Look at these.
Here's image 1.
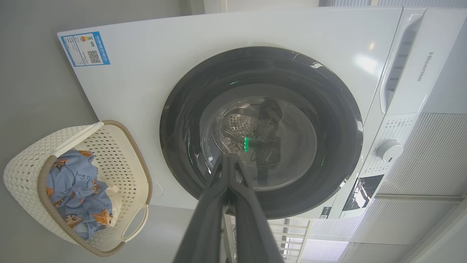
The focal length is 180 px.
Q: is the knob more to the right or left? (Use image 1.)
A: right
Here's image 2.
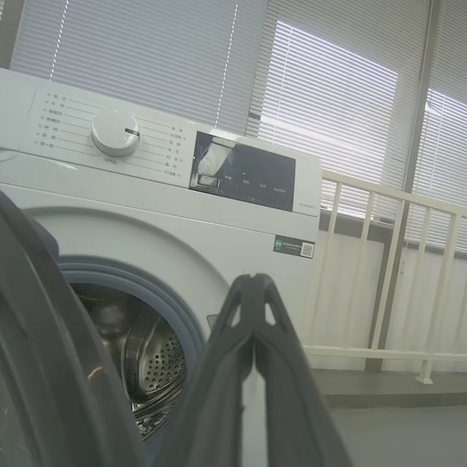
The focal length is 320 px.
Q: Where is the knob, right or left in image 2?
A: left
